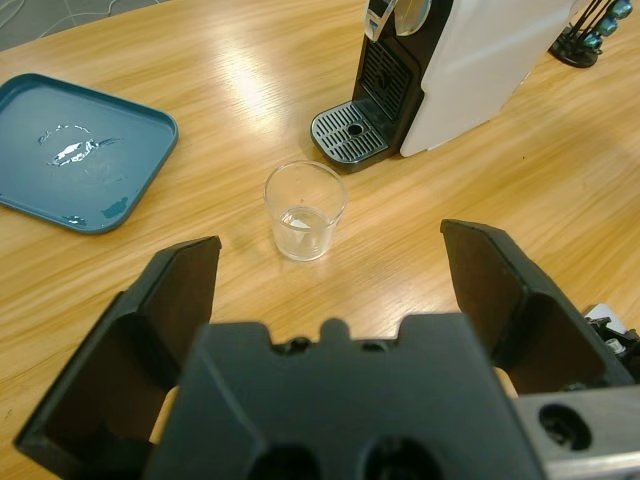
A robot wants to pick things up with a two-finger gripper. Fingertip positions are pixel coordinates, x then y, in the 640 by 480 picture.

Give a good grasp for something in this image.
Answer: [[257, 201], [351, 211]]

